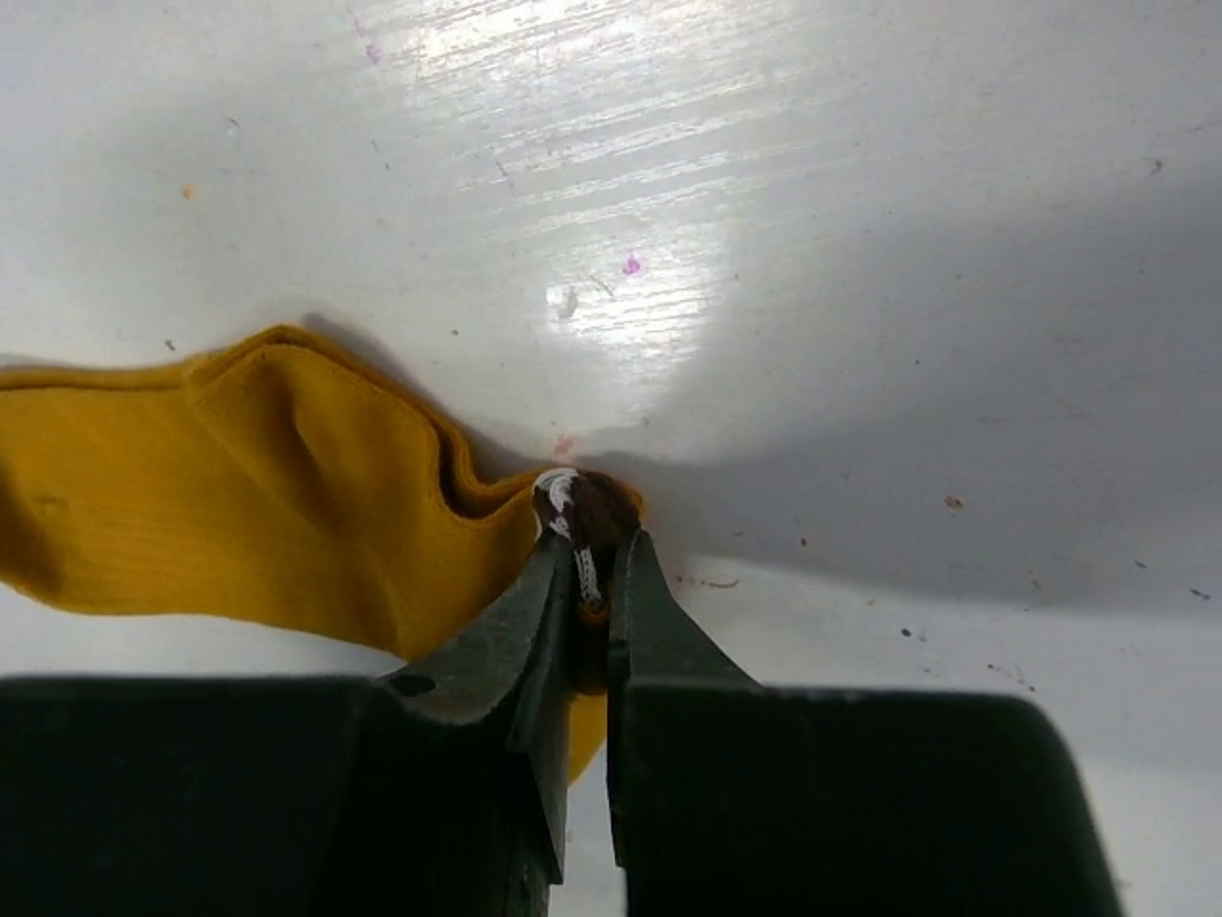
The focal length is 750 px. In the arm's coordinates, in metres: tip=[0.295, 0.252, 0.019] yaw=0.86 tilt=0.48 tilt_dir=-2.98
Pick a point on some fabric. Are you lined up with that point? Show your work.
Fabric: at (264, 482)
Going straight down, the gripper lands at: (616, 522)
Error right in the picture ≈ -0.082 m
Error up in the picture ≈ -0.002 m
Picture right, in the arm's axes = (cos(yaw), sin(yaw)) = (cos(0.86), sin(0.86)) = (0.652, 0.758)
Picture up, in the arm's axes = (-sin(yaw), cos(yaw)) = (-0.758, 0.652)
Move = error right × picture right + error up × picture up = -0.082 × (0.652, 0.758) + (-0.002) × (-0.758, 0.652) = (-0.052, -0.063) m
New position = tip + move = (0.295, 0.252) + (-0.052, -0.063) = (0.243, 0.189) m
Distance to move = √((-0.052)² + (-0.063)²) = 0.082 m
Lined up (within 0.02 m)? 0.082 ≥ 0.02, so no
